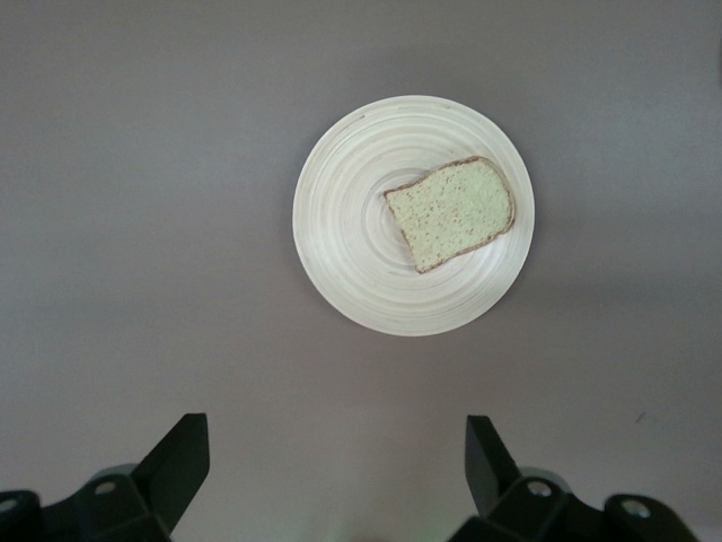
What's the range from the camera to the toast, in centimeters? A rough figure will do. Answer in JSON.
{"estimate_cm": 55}
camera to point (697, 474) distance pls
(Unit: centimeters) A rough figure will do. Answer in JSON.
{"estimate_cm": 62}
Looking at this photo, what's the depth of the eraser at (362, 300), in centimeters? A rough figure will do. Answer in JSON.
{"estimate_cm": null}
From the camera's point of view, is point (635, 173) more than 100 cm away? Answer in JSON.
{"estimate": false}
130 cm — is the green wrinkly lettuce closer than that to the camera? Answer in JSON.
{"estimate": null}
